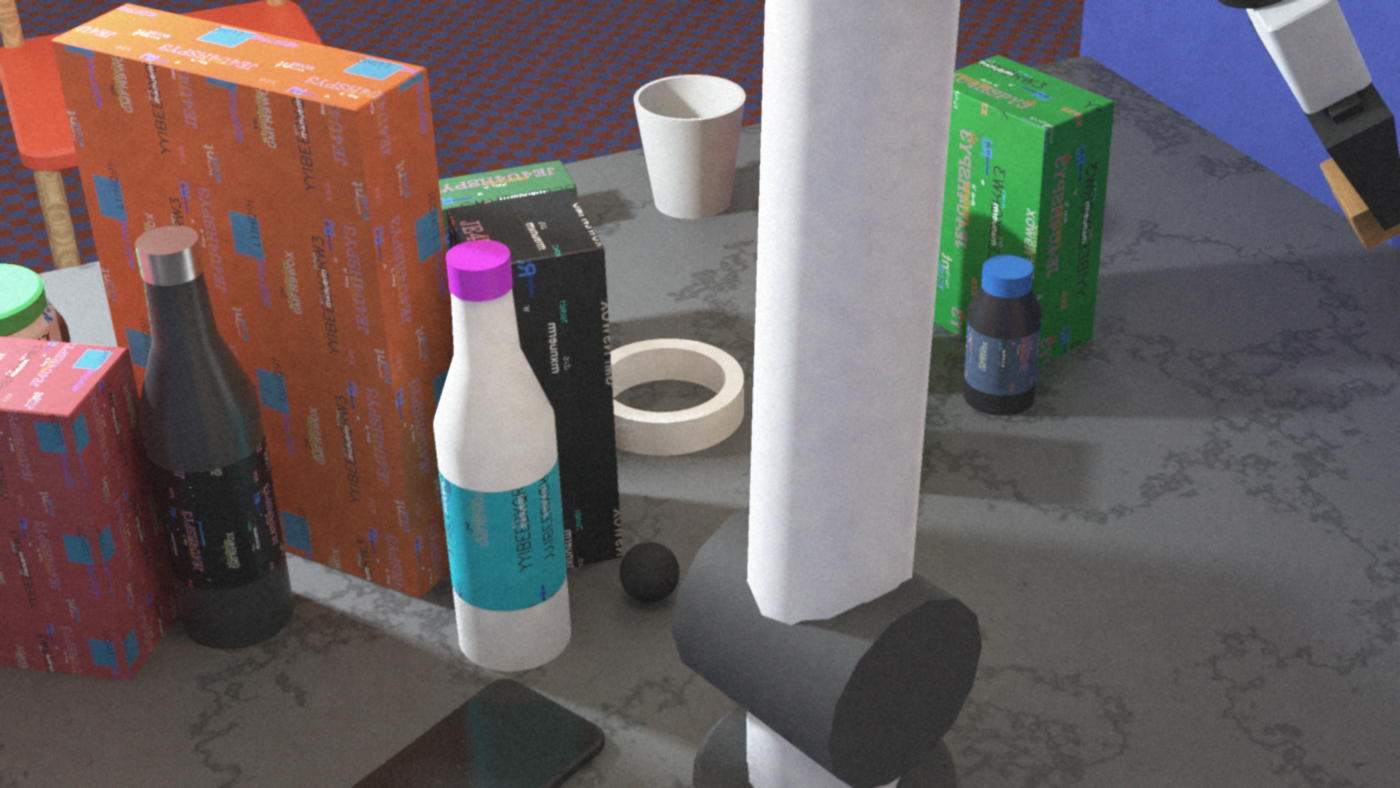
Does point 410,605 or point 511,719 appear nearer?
point 511,719

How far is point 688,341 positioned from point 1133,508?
304 millimetres

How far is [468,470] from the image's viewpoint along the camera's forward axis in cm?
96.0

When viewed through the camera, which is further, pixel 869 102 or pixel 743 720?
pixel 743 720

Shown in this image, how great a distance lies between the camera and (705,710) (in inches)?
39.22

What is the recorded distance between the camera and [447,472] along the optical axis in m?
0.971

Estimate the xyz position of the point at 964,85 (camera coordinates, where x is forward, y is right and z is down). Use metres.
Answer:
(1.226, 0.166, -0.193)

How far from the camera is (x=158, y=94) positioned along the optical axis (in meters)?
0.985

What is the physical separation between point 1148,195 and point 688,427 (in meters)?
0.477

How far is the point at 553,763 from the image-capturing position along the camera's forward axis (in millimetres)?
954

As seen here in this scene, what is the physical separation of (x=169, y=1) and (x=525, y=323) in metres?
3.477

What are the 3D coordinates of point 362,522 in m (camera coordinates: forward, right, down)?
(1.071, -0.184, 0.070)

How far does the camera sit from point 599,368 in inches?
40.79

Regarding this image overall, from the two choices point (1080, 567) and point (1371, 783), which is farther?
point (1080, 567)

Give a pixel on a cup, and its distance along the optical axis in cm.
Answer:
(690,146), 141.3 cm

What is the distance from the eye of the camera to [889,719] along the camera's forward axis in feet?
2.738

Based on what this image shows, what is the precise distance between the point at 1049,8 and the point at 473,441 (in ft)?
10.897

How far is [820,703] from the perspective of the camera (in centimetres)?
81.0
